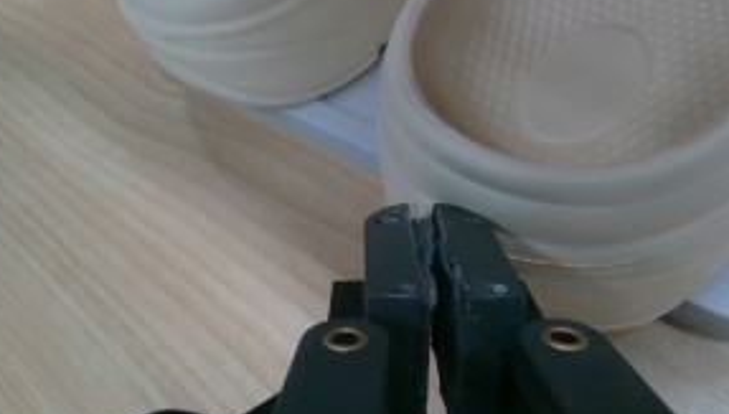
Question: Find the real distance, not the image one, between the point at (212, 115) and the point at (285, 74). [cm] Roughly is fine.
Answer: About 5 cm

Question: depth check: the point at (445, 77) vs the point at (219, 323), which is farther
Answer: The point at (219, 323)

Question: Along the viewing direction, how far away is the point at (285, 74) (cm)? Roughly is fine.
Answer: About 17 cm

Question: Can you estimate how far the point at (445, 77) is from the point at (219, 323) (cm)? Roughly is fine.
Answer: About 9 cm

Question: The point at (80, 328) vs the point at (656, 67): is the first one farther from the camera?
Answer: Yes

